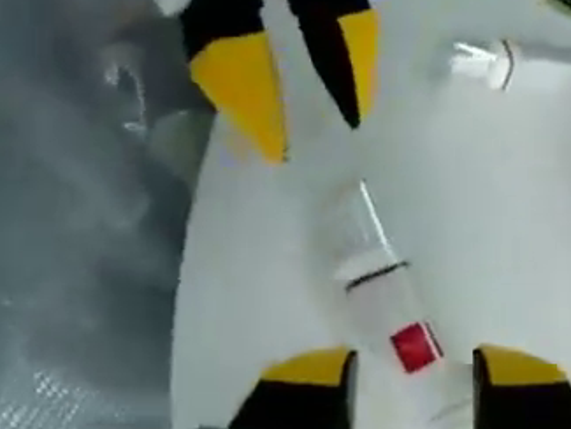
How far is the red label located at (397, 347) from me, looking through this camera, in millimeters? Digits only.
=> 117
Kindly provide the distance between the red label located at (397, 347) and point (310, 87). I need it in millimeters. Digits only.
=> 159
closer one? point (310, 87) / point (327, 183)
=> point (327, 183)
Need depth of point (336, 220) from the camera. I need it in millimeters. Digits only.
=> 173
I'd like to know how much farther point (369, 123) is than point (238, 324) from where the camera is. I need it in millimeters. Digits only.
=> 37
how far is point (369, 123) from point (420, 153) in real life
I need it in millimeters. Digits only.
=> 34
